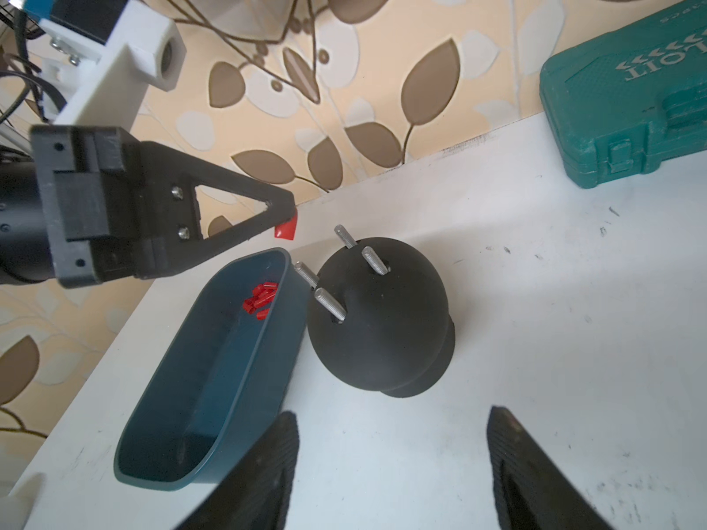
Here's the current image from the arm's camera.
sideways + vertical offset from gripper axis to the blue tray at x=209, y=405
Left by 23.3 cm / down by 23.9 cm

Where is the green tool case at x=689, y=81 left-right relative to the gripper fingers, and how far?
Right by 25.6 cm

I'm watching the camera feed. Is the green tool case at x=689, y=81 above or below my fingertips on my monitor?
Above

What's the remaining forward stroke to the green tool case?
23.1 cm

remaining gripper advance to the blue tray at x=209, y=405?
19.8 cm

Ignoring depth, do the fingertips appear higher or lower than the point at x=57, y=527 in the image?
Higher

